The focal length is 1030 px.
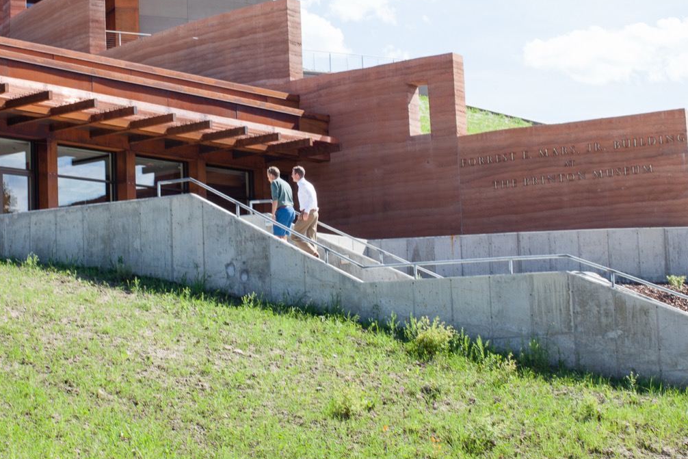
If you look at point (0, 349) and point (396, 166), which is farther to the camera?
point (396, 166)

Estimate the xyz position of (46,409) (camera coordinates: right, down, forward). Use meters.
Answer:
(-2.87, 1.74, 9.82)

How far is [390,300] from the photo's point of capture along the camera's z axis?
14.6 m

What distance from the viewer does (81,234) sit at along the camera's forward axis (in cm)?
1724

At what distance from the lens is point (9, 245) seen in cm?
1773

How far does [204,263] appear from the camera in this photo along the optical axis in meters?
16.1

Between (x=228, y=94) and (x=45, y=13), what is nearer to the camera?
(x=228, y=94)

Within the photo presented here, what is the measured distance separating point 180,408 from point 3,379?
6.00 feet

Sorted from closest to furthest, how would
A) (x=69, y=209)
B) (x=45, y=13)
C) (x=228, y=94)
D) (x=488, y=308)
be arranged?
(x=488, y=308)
(x=69, y=209)
(x=228, y=94)
(x=45, y=13)

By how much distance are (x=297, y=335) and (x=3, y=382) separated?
13.8 feet

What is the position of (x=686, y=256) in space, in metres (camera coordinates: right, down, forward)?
(6.03, 0.48, 18.54)

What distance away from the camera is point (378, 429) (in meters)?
10.6

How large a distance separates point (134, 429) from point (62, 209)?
27.6 ft

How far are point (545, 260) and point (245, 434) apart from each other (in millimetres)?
11042

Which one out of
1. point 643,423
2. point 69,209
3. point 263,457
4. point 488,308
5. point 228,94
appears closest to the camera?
point 263,457

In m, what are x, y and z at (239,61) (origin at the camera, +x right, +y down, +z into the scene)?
(-2.84, -4.53, 27.54)

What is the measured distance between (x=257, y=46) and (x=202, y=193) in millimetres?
5258

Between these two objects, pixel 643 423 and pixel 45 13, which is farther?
pixel 45 13

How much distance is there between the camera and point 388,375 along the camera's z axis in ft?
40.1

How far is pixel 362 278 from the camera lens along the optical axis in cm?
1693

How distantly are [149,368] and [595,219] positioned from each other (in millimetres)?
13234

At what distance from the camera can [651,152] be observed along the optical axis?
21.8 m

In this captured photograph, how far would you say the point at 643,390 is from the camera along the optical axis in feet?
42.2
